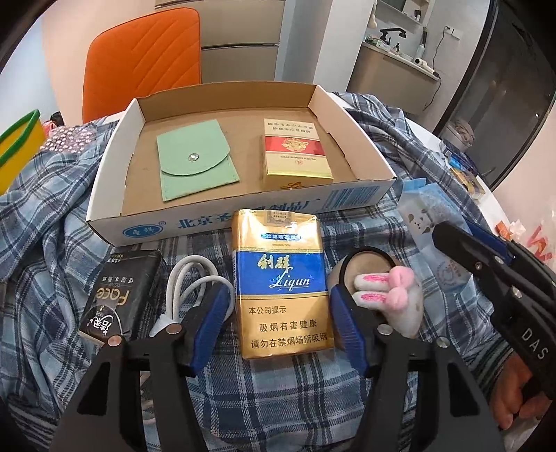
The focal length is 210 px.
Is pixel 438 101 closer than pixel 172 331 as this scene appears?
No

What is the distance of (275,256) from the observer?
0.12 metres

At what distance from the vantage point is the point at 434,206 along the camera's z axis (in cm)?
10.5

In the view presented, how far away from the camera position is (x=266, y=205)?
140 mm

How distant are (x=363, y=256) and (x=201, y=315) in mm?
111

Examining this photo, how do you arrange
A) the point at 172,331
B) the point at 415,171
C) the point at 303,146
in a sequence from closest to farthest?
1. the point at 172,331
2. the point at 303,146
3. the point at 415,171

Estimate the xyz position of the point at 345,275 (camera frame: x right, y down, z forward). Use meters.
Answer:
(0.043, 0.028, 0.129)

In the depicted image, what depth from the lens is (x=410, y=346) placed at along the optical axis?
64 millimetres

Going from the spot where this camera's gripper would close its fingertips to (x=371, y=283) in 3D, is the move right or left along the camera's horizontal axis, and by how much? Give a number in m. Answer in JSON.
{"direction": "right", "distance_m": 0.056}

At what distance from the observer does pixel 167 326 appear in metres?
0.07

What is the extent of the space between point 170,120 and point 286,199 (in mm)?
193

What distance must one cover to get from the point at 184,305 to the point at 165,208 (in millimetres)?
61

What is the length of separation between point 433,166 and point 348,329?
230 mm

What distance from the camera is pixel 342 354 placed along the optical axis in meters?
0.12

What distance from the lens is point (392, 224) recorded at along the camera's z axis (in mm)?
163

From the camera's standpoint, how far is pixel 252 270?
0.11m

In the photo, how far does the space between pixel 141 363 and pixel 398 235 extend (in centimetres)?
19.4

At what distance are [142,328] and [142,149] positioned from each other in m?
0.18

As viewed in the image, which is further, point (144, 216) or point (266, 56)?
point (266, 56)

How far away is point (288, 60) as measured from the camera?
108.1 cm

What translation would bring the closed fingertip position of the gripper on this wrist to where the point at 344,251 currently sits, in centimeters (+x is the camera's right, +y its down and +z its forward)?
(5.2, -2.0, 2.8)

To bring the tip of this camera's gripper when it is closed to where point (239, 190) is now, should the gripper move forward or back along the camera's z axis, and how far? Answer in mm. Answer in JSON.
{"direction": "forward", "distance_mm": 44}

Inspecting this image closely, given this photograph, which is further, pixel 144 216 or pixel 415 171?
pixel 415 171

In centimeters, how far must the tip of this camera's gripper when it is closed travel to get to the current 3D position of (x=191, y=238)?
6.9

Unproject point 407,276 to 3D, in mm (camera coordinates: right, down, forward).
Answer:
(75, 26, 105)

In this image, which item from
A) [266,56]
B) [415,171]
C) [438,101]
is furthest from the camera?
[438,101]

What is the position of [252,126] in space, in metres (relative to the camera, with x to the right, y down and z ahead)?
(-0.028, -0.120, 0.222)
